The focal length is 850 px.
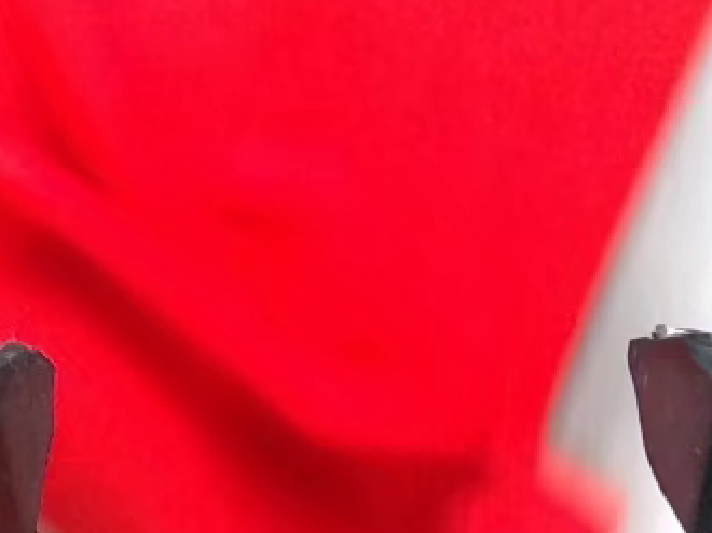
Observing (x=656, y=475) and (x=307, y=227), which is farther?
(x=307, y=227)

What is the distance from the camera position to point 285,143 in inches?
5.74

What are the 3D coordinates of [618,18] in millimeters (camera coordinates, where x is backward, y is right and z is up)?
(-161, 48, 46)

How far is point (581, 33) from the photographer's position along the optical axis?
0.16 meters

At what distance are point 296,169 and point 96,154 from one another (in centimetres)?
3.4

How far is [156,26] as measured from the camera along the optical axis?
0.15 m

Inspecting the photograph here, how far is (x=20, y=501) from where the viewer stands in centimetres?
8.2

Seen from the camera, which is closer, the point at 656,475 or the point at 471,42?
the point at 656,475

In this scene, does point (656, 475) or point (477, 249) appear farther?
point (477, 249)

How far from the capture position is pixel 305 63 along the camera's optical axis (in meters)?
0.15

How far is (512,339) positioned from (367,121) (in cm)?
4.4

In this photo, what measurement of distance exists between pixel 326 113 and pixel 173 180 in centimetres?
2.9

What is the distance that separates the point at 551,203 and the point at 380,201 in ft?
0.09

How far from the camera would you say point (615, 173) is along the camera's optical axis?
150 mm

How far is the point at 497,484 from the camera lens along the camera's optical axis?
0.417 ft

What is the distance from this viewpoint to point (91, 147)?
134 mm

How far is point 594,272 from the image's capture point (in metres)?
0.15

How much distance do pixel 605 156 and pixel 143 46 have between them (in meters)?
0.08

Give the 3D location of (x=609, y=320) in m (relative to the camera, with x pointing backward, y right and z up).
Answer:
(-0.147, 0.042, -0.009)

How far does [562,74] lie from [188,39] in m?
0.07

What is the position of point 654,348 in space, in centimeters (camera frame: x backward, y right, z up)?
(-10.3, 3.5, -1.0)
